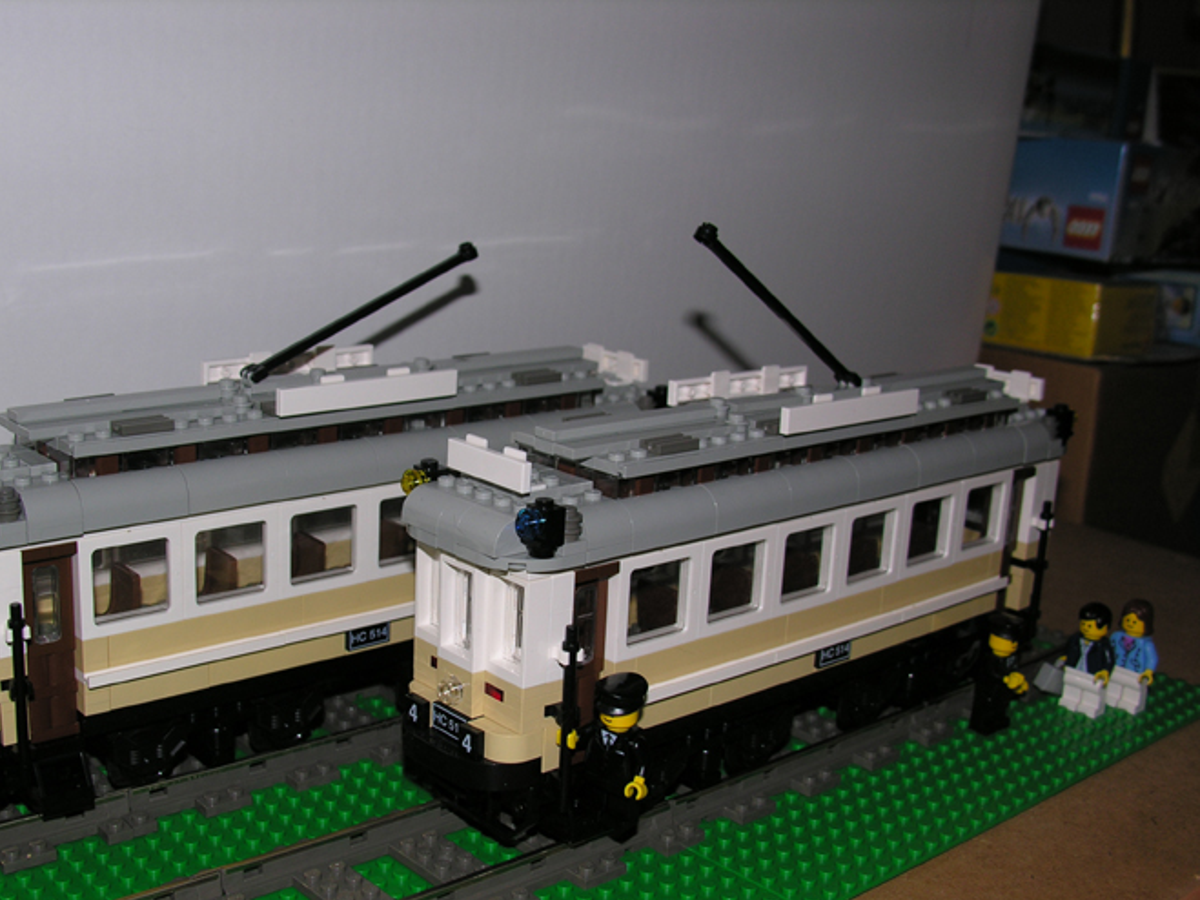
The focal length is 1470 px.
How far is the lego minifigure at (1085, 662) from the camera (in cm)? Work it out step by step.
Edges: (1101, 602), (1074, 711)
Real size ~ 4.0 cm
Size in the image = sqrt((1101 - 1074)**2 + (711 - 602)**2) = 112 px
Depth = focal length * real size / size in the image = 1470 * 4.0 / 112 = 52.5 cm
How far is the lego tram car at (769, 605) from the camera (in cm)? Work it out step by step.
Edges: (414, 659), (1054, 517)
Real size ~ 21.3 cm
Size in the image = sqrt((1054 - 414)**2 + (659 - 517)**2) = 656 px
Depth = focal length * real size / size in the image = 1470 * 21.3 / 656 = 47.7 cm
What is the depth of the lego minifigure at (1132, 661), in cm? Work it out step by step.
Edges: (1138, 598), (1130, 712)
Real size ~ 4.1 cm
Size in the image = sqrt((1138 - 1130)**2 + (712 - 598)**2) = 114 px
Depth = focal length * real size / size in the image = 1470 * 4.1 / 114 = 52.9 cm
